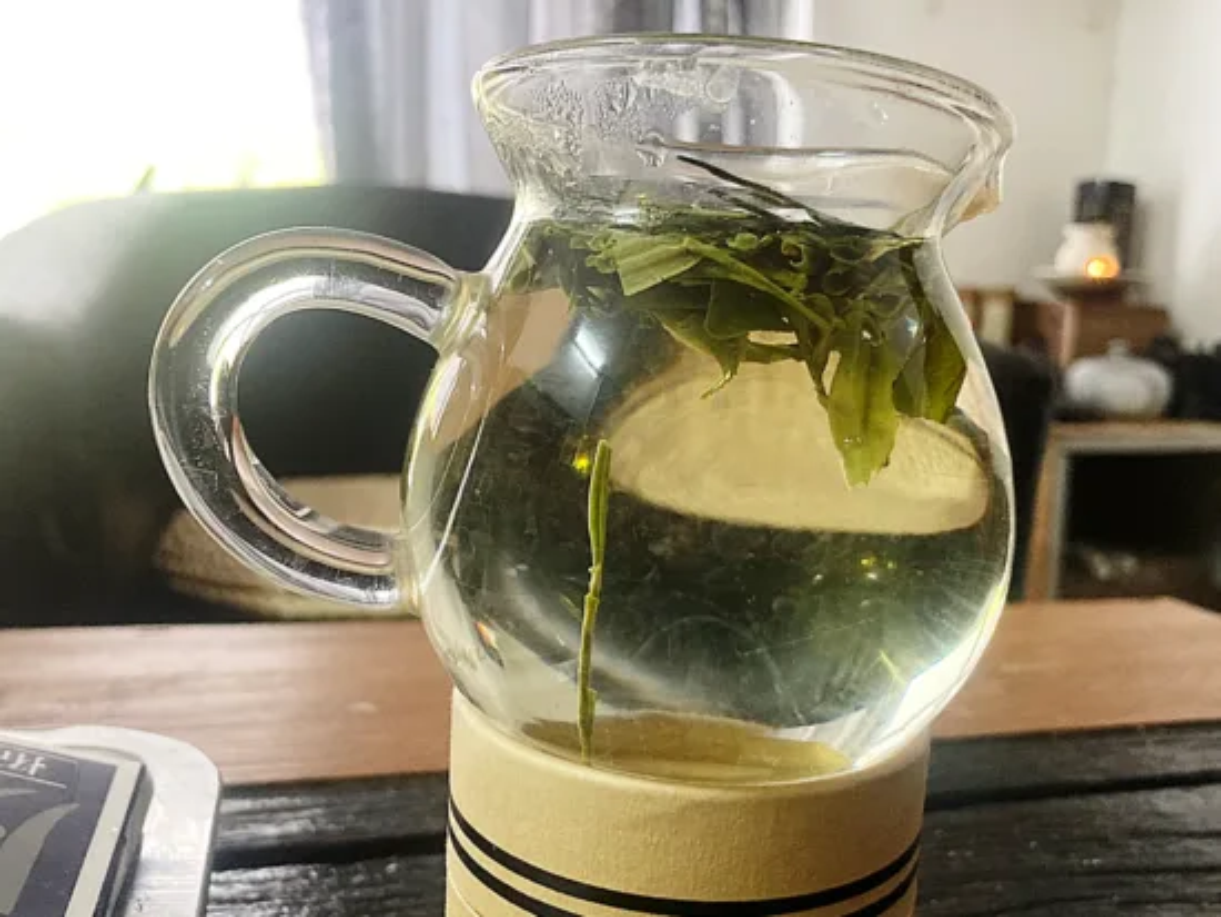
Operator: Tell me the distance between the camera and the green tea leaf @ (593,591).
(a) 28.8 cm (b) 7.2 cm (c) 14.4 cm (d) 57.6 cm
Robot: a
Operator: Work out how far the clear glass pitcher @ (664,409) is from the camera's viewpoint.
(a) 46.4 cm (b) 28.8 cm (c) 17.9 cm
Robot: b
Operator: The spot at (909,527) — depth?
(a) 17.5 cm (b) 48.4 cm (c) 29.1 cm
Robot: c
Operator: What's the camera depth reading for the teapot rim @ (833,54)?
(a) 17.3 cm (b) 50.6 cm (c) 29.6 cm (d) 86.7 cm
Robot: c
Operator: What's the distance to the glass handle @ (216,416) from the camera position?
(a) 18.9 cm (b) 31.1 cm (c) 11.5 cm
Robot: b
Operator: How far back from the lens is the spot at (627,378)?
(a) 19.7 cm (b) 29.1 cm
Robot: b
